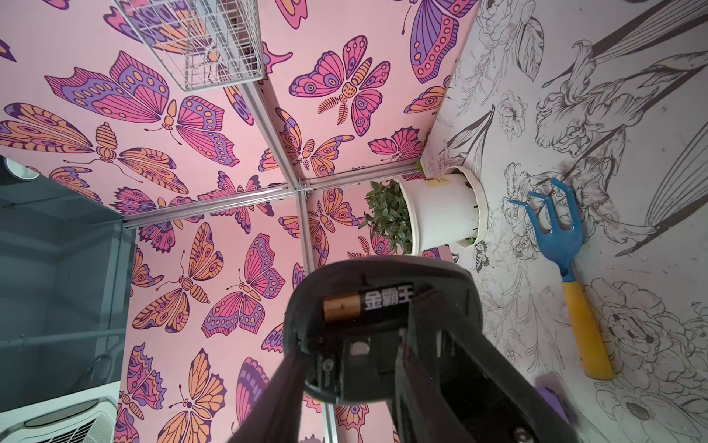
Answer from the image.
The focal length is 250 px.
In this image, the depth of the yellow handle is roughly 29 centimeters.
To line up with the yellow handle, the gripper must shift right.
